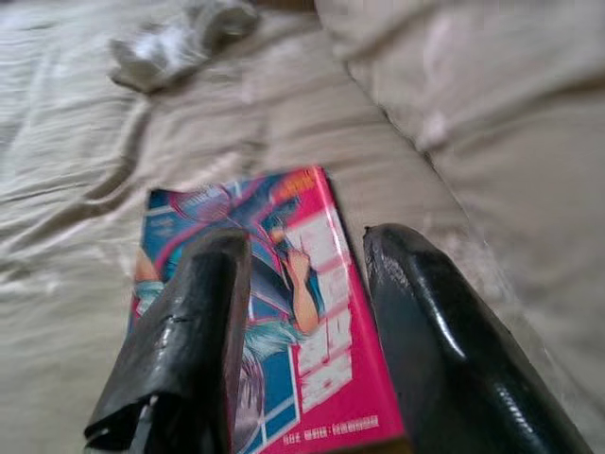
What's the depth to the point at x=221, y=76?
around 469 millimeters
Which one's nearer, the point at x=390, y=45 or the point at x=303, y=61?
the point at x=390, y=45
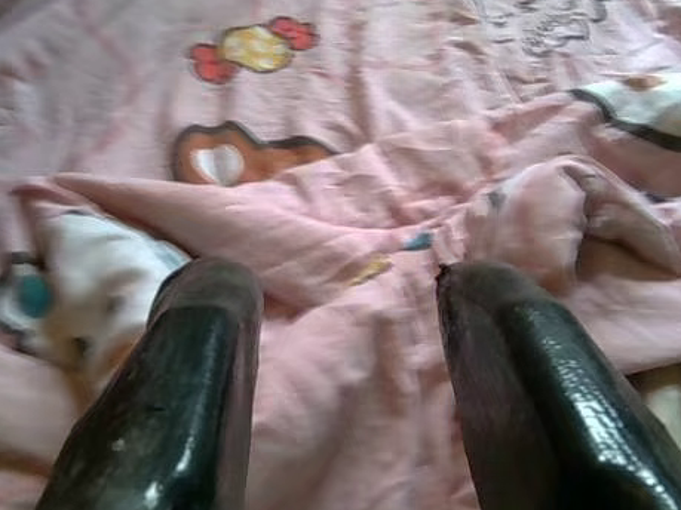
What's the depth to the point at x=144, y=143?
around 457 millimeters
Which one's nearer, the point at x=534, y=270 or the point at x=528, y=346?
the point at x=528, y=346
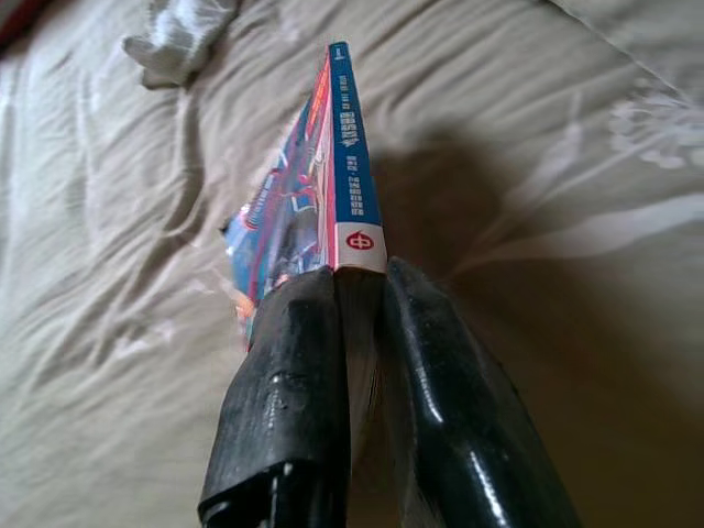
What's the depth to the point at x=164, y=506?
around 246 millimeters
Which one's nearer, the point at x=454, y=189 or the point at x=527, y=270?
the point at x=527, y=270
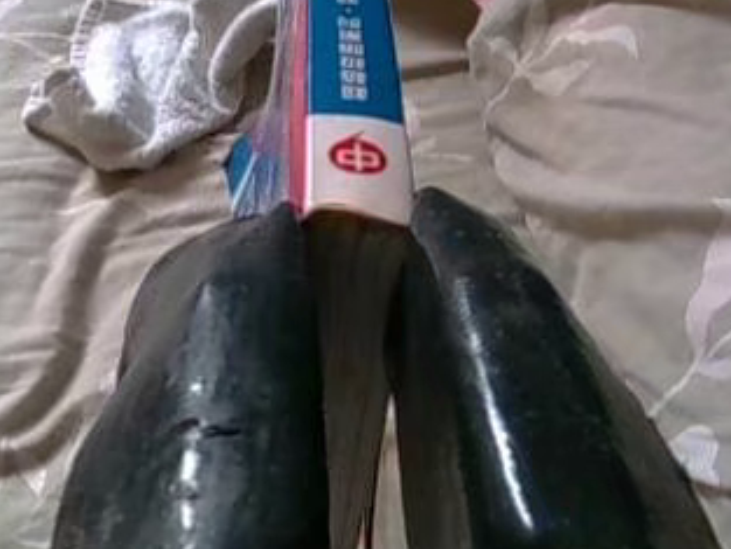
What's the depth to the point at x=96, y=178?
around 554 millimeters
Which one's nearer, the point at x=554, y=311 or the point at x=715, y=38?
the point at x=554, y=311
